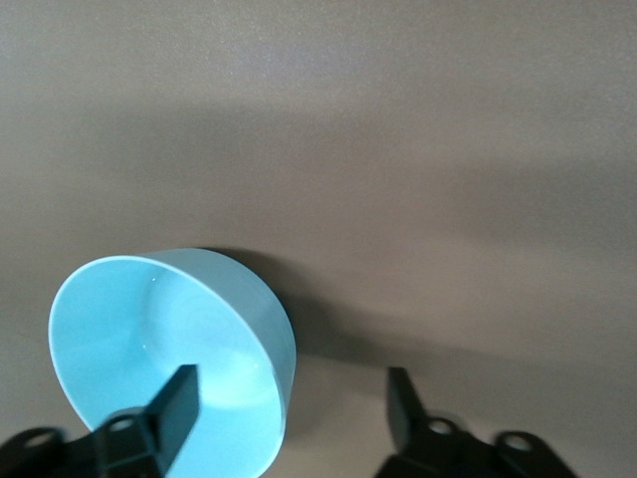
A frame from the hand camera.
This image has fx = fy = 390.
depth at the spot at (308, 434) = 0.210 meters.
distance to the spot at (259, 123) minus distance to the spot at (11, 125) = -0.039 meters.
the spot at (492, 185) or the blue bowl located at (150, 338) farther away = The blue bowl located at (150, 338).
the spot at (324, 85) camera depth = 0.153 meters.
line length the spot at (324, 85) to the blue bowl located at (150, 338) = 0.166 meters.
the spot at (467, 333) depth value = 0.167 meters.
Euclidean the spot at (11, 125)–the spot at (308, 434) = 0.231 meters.
